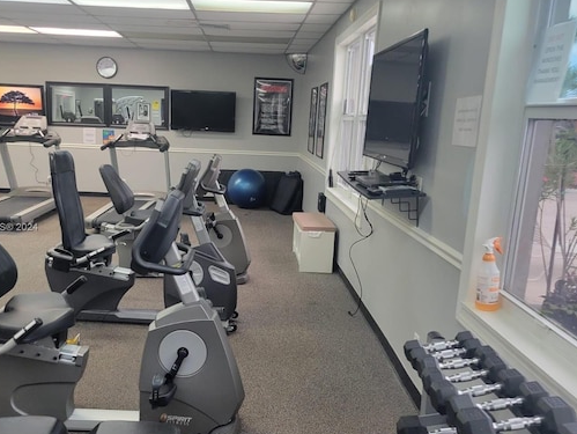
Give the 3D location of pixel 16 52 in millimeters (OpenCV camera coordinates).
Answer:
(-4458, -2694, 7959)

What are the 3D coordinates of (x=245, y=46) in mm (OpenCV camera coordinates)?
(-655, -2578, 7566)

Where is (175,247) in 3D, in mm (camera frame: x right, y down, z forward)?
(-540, 143, 2331)

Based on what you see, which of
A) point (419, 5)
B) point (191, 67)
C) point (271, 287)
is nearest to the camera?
point (419, 5)

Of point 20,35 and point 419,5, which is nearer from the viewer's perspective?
point 419,5

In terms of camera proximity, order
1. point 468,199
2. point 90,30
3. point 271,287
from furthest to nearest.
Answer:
1. point 90,30
2. point 271,287
3. point 468,199

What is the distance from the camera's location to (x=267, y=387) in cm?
283

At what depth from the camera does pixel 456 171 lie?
94.5 inches

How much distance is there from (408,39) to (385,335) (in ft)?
6.12

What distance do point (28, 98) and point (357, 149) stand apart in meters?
6.12

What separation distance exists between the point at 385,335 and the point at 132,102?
6457 millimetres

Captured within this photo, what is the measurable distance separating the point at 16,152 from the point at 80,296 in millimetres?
5968

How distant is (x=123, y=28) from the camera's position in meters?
6.34

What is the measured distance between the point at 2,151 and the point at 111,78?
2.20 m

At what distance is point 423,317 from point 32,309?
1.99 m

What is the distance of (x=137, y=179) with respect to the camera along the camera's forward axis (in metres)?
8.51

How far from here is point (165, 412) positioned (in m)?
2.24

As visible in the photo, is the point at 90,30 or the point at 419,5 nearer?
the point at 419,5

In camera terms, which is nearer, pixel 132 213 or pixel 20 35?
pixel 132 213

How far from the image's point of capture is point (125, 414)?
2.40m

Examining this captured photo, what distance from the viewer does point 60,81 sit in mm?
8082

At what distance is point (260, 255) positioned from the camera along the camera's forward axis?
558 cm

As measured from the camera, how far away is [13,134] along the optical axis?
6.60 meters
